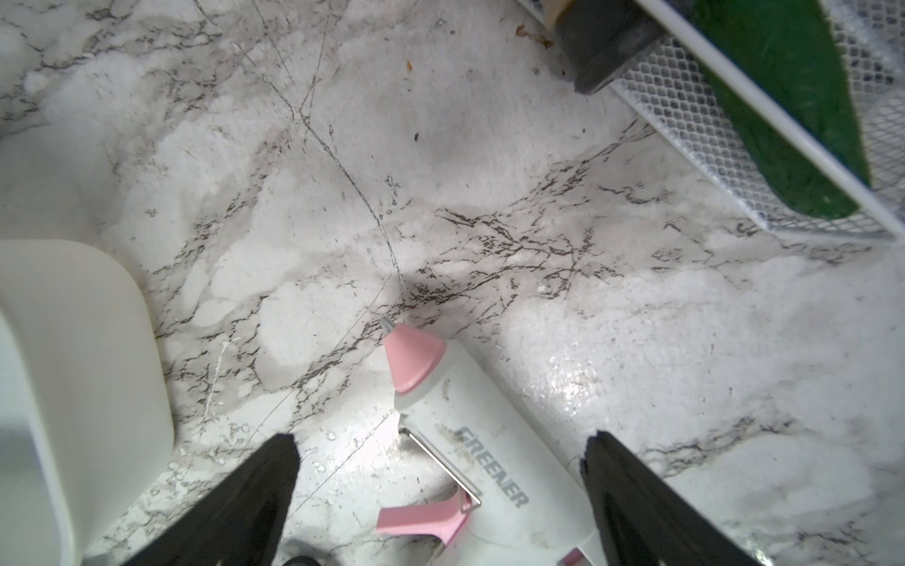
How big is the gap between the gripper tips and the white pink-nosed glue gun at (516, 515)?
Measured at the fingertips, my distance to the white pink-nosed glue gun at (516, 515) is 3.0 inches.
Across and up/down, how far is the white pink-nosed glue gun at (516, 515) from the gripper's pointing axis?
The in-plane displacement from the gripper axis to the white pink-nosed glue gun at (516, 515) amounts to 1.3 inches right and 2.5 inches down.
